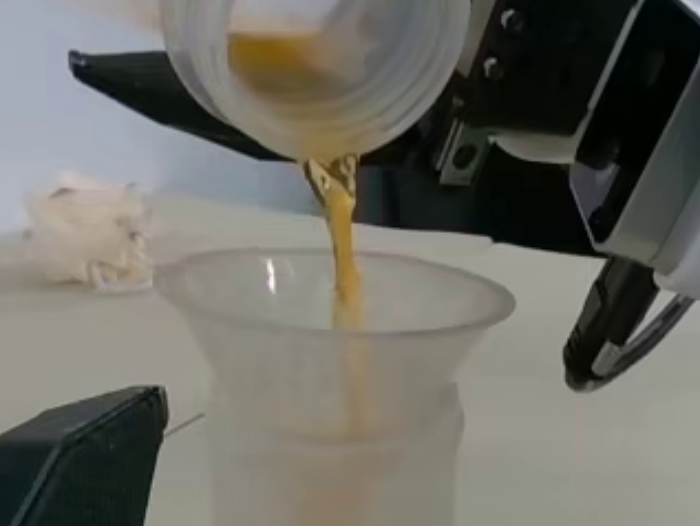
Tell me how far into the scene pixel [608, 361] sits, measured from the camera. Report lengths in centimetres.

The camera sees pixel [608, 361] at a depth of 21 centimetres.

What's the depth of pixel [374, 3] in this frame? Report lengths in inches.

Pixel [374, 3] appears at a camera distance of 6 inches.

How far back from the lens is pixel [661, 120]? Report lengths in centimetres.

Pixel [661, 120] lies at roughly 15 centimetres from the camera.

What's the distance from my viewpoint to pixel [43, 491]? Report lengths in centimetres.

The distance between the lens and pixel [43, 491] is 7 centimetres.

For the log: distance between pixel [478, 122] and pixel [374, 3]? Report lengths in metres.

Going straight from pixel [478, 122] to pixel [374, 3] covers 0.03 metres.

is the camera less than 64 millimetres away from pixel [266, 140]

No

